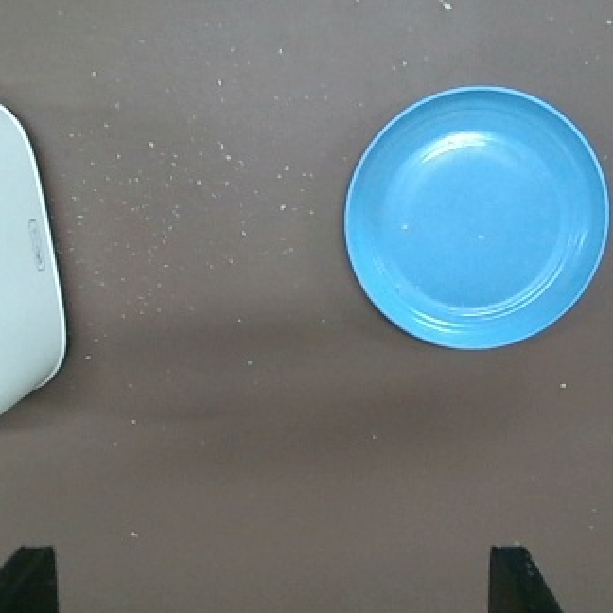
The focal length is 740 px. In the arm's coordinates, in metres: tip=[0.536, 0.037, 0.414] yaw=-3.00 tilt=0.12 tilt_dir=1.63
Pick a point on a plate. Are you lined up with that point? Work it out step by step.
Plate: pixel (477, 205)
Where the gripper would land: (314, 254)
Error right in the picture ≈ 0.127 m
Error up in the picture ≈ 0.038 m
Picture right, in the arm's axes = (cos(yaw), sin(yaw)) = (cos(-3.00), sin(-3.00)) = (-0.990, -0.141)
Picture up, in the arm's axes = (-sin(yaw), cos(yaw)) = (0.141, -0.990)
Move = error right * picture right + error up * picture up = 0.127 * (-0.990, -0.141) + 0.038 * (0.141, -0.990) = (-0.120, -0.056) m
New position = tip + move = (0.536, 0.037) + (-0.120, -0.056) = (0.416, -0.019) m
Distance to move = sqrt((-0.120)^2 + (-0.056)^2) = 0.132 m
Lined up (within 0.02 m)? 0.132 >= 0.02, so no
